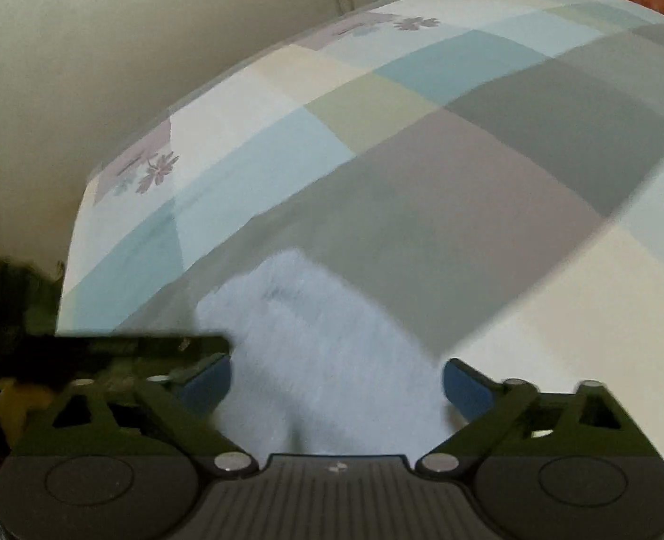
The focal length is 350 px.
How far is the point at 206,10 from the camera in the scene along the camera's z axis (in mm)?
983

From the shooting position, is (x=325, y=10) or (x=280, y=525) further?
(x=325, y=10)

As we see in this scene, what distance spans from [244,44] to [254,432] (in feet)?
4.500

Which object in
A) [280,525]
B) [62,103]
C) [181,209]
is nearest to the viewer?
[280,525]

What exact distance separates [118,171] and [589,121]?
0.826m

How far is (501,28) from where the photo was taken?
0.443 meters

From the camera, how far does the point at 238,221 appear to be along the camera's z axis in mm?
362

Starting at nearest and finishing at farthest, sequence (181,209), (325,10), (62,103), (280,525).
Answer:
1. (280,525)
2. (181,209)
3. (62,103)
4. (325,10)

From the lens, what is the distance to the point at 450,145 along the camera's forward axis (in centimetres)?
31.4

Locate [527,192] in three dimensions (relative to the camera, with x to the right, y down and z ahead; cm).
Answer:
(16.0, -6.4, 25.4)

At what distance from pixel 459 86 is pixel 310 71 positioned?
0.281 m

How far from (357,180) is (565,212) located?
0.627 ft

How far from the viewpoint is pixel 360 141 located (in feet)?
1.198

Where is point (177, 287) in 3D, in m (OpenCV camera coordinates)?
(-0.161, 0.017, 0.342)

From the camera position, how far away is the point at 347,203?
12.45 inches

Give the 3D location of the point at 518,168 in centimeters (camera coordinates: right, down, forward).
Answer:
(16.3, -9.0, 27.1)

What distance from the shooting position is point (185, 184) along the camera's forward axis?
461mm

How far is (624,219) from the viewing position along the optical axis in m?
0.206

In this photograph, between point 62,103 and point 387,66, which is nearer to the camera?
point 387,66

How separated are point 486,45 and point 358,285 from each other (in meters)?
0.439

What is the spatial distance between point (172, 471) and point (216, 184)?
42.2cm

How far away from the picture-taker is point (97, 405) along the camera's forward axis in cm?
6.4
